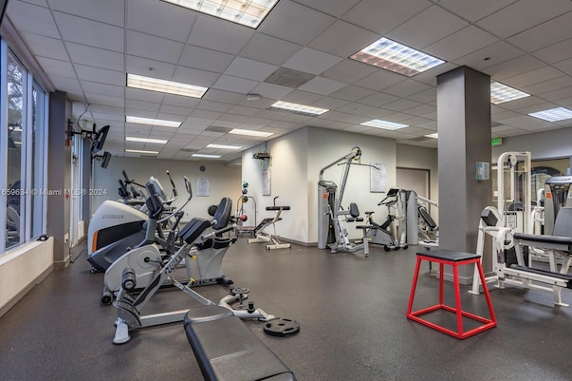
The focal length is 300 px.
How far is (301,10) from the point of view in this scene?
2823mm

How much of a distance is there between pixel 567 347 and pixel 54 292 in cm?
513

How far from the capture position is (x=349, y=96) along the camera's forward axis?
510cm

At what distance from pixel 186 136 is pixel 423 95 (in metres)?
5.97

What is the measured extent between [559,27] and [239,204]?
10.8 meters

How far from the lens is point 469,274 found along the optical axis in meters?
3.92

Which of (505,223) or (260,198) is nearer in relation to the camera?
(505,223)

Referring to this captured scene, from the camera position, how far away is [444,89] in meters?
4.19

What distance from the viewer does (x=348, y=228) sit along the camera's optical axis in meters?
7.47

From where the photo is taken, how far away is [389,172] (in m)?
8.36

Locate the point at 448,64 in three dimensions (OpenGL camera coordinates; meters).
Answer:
(2.08, 1.61, -3.87)

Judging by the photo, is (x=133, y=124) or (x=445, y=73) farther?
(x=133, y=124)

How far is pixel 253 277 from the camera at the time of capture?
14.1 feet

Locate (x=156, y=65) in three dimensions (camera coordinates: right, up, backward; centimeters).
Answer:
(-165, 160, -391)

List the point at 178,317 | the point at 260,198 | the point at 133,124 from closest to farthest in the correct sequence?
the point at 178,317 < the point at 133,124 < the point at 260,198

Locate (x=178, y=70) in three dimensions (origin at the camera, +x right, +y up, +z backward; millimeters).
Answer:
(-1433, 1598, -4088)

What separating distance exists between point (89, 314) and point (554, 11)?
5282 mm

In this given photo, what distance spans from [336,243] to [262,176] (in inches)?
140

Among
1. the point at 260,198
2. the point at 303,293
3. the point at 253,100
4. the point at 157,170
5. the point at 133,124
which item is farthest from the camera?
the point at 157,170

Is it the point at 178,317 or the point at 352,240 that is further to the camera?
the point at 352,240

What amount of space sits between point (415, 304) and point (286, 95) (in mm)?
3638

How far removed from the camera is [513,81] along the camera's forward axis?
438 cm

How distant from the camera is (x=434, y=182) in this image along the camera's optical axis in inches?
393
